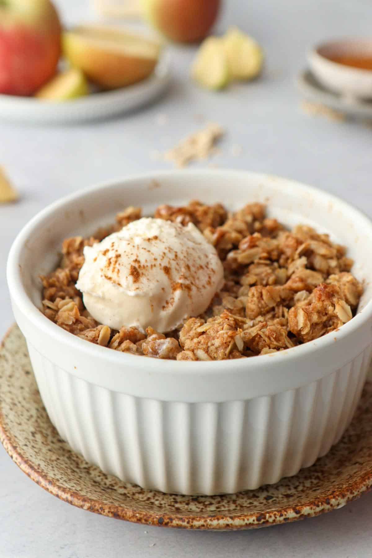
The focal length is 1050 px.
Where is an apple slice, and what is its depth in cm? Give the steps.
Pixel: (110, 55)
Opposite edges: (63, 45), (155, 64)
Size in the image = √((155 − 63)² + (64 − 45)²) = 94 px
Actual size ≈ 5.4 cm
Distance = focal length × actual size / size in the image = 1050 × 5.4 / 94 = 60.3 cm
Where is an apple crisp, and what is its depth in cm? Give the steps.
Pixel: (248, 299)
Opposite edges: (43, 301), (357, 281)
Size in the image = √((357 − 43)² + (301 − 281)²) = 315 px
Actual size ≈ 9.6 cm
Distance = focal length × actual size / size in the image = 1050 × 9.6 / 315 = 32.0 cm
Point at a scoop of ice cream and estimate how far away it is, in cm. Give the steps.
Pixel: (150, 276)
Opposite edges: (77, 288), (220, 262)
Size in the image = √((220 − 77)² + (288 − 262)²) = 145 px
Actual size ≈ 4.4 cm
Distance = focal length × actual size / size in the image = 1050 × 4.4 / 145 = 31.9 cm
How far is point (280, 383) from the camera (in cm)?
27.9
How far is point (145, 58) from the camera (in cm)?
61.0
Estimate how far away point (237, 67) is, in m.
0.680
